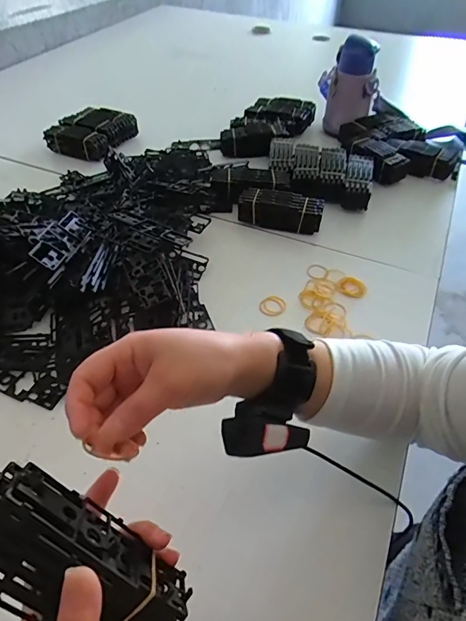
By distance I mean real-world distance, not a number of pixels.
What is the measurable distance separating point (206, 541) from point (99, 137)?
2.350 feet

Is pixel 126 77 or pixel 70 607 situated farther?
pixel 126 77

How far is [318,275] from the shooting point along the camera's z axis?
1.856 feet

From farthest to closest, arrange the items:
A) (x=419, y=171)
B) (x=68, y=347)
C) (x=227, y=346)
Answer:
(x=419, y=171), (x=68, y=347), (x=227, y=346)

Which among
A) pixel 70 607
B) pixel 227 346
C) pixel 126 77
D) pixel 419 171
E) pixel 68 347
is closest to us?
pixel 70 607

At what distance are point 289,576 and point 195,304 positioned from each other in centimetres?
31.2

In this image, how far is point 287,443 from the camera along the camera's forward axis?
309 millimetres

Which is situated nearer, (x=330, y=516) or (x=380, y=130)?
(x=330, y=516)

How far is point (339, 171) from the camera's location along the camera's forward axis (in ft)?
2.224

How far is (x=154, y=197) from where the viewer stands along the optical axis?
655mm

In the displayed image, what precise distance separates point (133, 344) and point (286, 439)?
5.45 inches

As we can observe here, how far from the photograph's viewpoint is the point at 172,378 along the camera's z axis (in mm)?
249

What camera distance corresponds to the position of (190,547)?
0.371m

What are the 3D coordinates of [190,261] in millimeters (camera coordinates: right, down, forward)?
(-61, -70, 568)

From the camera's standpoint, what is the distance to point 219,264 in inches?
24.18

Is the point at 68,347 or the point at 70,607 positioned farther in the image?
the point at 68,347

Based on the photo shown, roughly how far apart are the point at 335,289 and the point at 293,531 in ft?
0.986

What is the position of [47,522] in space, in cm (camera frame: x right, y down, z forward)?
(-9.3, 10.6, 20.1)

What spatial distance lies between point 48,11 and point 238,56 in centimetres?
61.2

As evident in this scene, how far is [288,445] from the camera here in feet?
1.039

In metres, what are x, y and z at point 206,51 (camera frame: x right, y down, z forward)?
(-0.080, -0.787, 1.216)

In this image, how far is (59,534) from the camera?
0.202 m

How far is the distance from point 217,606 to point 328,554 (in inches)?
4.31
